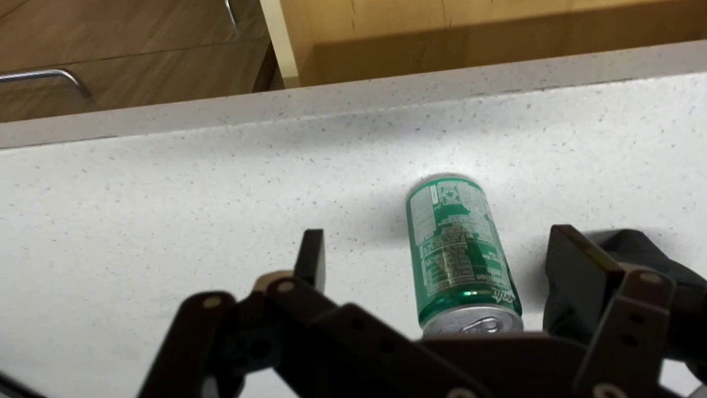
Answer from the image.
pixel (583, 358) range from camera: 88 mm
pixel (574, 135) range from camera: 258 mm
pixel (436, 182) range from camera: 277 mm
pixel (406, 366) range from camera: 79 mm
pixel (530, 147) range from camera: 264 mm
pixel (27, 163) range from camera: 284 mm
